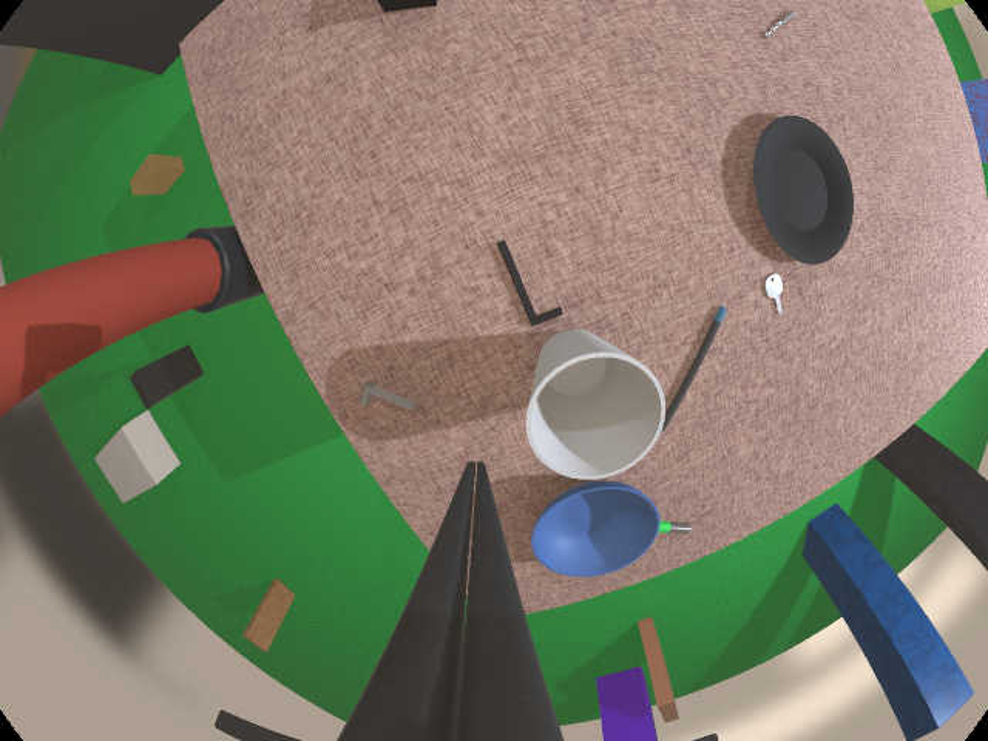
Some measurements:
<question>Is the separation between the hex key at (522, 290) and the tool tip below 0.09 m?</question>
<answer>No.</answer>
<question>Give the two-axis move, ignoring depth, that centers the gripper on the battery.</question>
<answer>Right: 0.221 m, then down: 0.217 m.</answer>
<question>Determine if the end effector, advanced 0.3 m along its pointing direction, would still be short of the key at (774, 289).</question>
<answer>No.</answer>
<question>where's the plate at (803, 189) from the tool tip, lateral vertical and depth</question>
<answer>Right: 0.310 m, then up: 0.169 m, then forward: 0.167 m.</answer>
